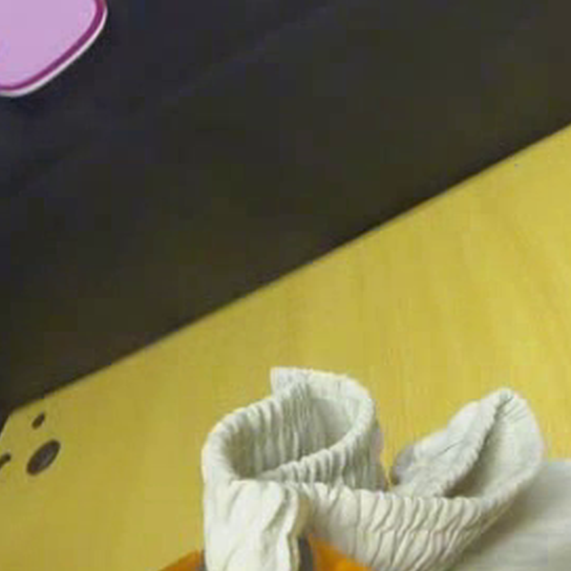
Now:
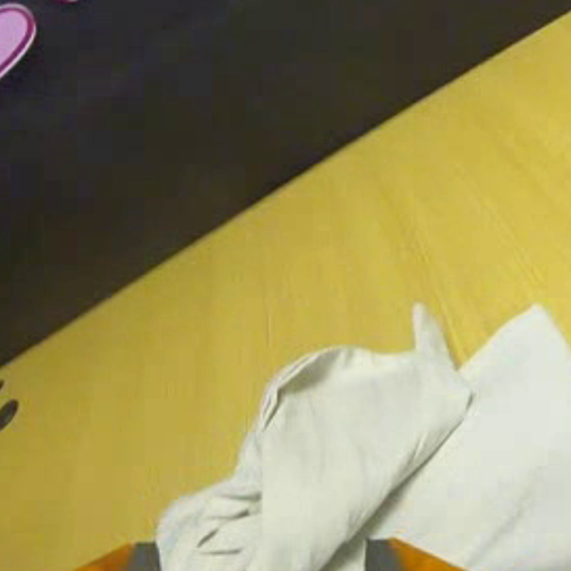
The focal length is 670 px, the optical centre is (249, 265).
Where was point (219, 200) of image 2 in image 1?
[312, 233]
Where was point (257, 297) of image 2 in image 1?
[353, 360]
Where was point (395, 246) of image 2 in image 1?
[534, 317]
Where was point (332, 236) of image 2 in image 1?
[451, 292]
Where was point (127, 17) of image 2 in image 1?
[218, 7]
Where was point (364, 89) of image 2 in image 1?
[496, 114]
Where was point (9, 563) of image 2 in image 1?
out of view
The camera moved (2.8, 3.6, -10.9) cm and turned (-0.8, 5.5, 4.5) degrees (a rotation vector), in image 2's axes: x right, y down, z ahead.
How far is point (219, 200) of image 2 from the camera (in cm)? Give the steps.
Match in image 1: (312, 233)
Lens distortion: too large to triangulate
Depth: about 71.3 cm
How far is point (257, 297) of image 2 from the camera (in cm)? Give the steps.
Match in image 1: (353, 360)
Lens distortion: too large to triangulate
Depth: about 60.4 cm
